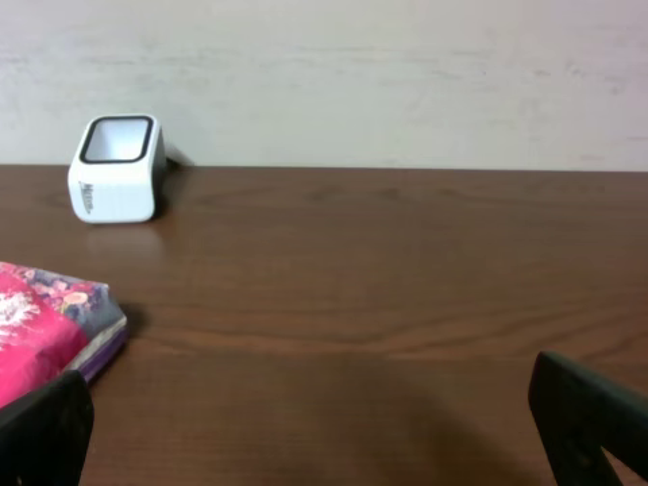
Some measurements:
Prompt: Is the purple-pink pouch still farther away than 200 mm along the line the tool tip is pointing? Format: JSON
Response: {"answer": false}

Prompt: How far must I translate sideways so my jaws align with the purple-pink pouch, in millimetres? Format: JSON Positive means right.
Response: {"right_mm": -171}

